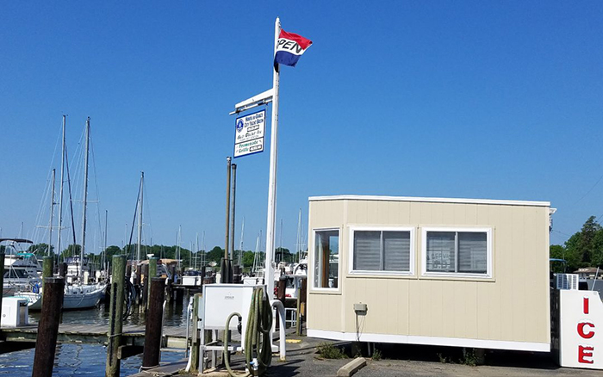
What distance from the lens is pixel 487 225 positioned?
522 inches

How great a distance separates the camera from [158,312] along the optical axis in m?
14.1

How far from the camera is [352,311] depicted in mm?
13523

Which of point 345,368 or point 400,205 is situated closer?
point 345,368

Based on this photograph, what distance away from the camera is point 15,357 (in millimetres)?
23812

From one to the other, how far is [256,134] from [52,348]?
6.28 meters

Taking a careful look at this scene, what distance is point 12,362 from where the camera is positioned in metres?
22.7

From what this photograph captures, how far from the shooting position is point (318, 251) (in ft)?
46.4

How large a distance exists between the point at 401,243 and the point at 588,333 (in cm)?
425

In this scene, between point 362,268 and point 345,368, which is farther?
point 362,268

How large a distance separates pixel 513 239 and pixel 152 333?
8143 millimetres

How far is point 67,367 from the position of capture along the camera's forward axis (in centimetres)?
2206

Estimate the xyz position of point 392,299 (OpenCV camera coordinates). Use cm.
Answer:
(195, 240, 1338)

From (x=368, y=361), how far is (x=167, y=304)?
4170 cm

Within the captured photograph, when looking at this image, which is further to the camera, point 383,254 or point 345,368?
point 383,254

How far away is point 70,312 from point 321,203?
35981mm

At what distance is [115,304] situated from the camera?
1535cm

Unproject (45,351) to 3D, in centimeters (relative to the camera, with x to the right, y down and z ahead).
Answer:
(-512, 326, 1245)

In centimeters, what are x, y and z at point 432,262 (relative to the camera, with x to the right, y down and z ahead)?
(281, 159, 1341)

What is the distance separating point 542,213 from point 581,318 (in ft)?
7.57

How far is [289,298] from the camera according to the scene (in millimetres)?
34438
